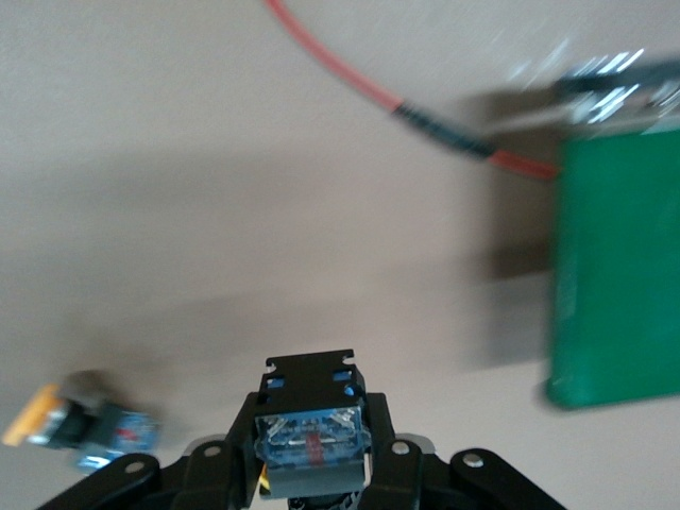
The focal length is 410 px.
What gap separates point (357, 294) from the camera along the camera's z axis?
0.876ft

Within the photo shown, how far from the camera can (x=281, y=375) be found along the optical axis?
14.5 cm

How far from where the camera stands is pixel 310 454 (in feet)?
0.430

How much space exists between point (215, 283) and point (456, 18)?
0.658 ft

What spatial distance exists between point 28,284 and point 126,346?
6.8 cm

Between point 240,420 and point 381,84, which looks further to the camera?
point 381,84

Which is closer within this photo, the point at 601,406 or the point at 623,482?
the point at 601,406

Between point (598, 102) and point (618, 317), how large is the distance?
10.6 centimetres

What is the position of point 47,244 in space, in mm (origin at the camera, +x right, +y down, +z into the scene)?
(-173, -9, 239)

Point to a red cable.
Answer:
[425, 118]

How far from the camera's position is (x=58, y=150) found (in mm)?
219

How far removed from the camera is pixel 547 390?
23.5cm

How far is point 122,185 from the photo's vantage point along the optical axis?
0.229m

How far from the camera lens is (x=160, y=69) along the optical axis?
208 millimetres

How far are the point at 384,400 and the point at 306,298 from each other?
0.123 m

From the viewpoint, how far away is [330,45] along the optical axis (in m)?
0.210

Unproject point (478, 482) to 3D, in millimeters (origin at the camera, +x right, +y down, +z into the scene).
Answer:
(33, 54, 99)

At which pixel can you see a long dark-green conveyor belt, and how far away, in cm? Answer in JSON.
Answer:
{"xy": [616, 266], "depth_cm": 19.4}

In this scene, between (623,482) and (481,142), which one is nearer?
(481,142)
